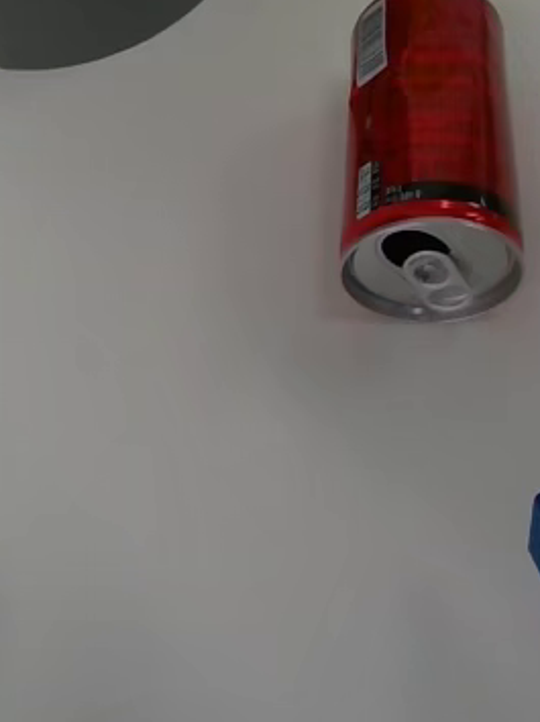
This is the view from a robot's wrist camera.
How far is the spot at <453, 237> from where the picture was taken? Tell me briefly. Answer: Estimated at 8.7 in.
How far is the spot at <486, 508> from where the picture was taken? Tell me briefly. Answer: Estimated at 8.8 in.
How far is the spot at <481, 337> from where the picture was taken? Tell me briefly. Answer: Estimated at 9.8 in.
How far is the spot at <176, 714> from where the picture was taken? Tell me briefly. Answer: Estimated at 8.5 in.
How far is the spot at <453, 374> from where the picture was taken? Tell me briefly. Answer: Estimated at 9.6 in.
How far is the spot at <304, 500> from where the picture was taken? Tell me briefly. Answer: Estimated at 9.2 in.
